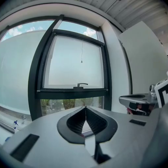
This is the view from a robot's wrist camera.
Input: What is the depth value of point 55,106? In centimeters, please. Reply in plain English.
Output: Point 55,106 sits 49.9 cm from the camera.
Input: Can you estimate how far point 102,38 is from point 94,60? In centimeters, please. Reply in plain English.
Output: distance from point 94,60 to point 102,38 is roughly 61.2 cm
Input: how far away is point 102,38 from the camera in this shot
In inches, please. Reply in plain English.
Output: The camera is separated from point 102,38 by 29.7 in.
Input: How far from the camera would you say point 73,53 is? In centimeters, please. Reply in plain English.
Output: From the viewpoint of this photo, point 73,53 is 60.7 cm away.
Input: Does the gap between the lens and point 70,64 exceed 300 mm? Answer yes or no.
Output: yes
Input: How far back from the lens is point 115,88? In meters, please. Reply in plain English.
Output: Point 115,88 is at a depth of 0.609 m.
